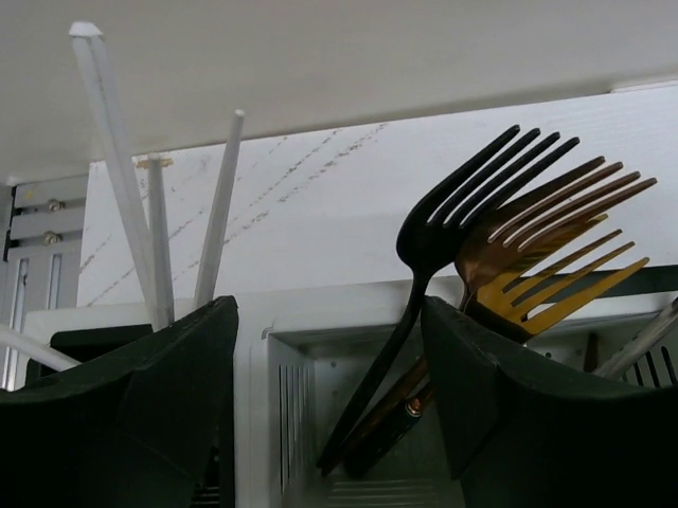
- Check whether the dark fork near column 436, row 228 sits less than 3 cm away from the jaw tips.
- No
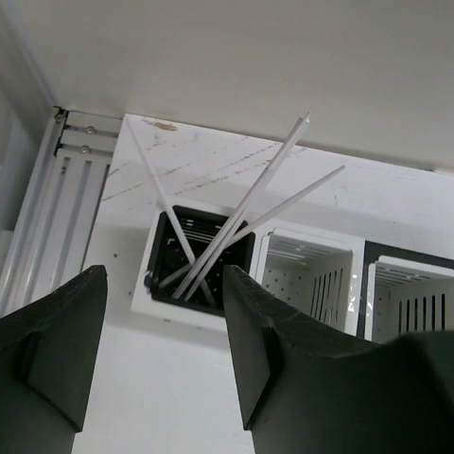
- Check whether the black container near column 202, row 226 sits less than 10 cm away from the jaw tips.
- No
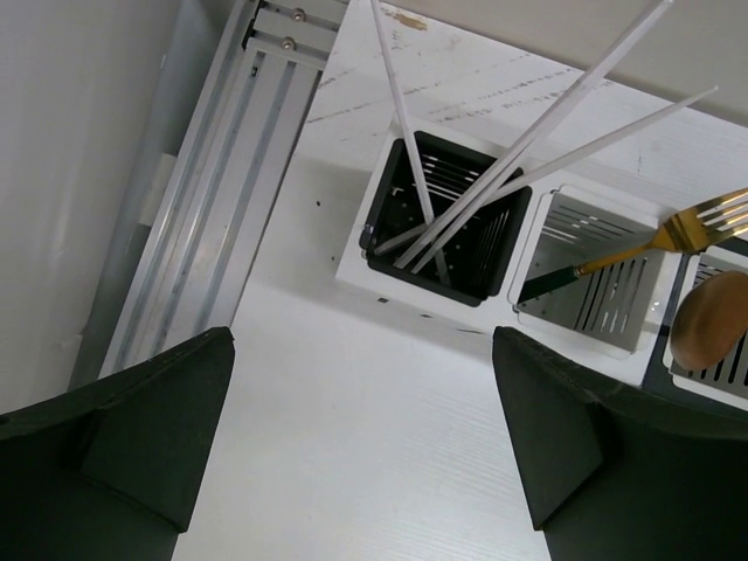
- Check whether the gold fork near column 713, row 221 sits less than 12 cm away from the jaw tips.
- No
